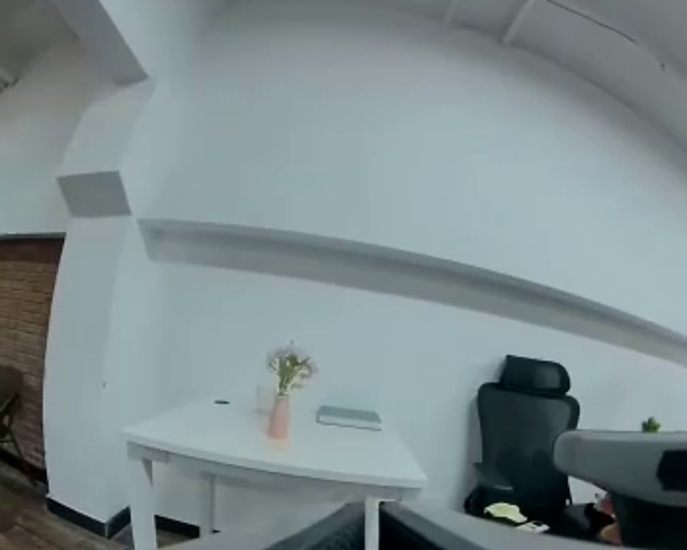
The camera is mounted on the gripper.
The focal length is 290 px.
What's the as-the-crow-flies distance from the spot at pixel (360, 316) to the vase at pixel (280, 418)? ~62 cm
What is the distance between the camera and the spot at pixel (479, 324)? ~129 cm
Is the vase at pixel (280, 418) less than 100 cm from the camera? yes
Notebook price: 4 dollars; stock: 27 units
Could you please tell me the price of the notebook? The notebook costs 4 dollars.
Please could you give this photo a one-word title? Workspace
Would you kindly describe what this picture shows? A white table with flowers in a pink vase and a flat grey book-like object stands against a white wall, with a black office chair to its right.
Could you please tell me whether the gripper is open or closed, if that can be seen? I can't tell for certain from this view whether the gripper is open or closed.
